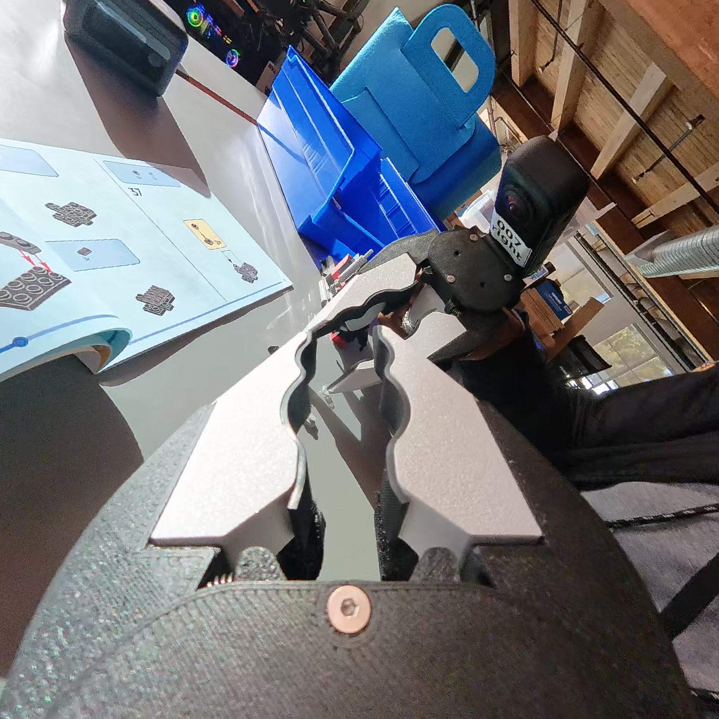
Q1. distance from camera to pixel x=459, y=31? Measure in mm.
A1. around 614 millimetres

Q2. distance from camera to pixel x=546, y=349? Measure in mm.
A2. around 1804 millimetres

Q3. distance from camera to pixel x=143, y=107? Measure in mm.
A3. around 302 millimetres

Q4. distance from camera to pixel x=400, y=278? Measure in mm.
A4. around 256 millimetres

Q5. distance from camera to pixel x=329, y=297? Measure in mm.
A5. around 334 millimetres

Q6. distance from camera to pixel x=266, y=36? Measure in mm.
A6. around 2921 millimetres

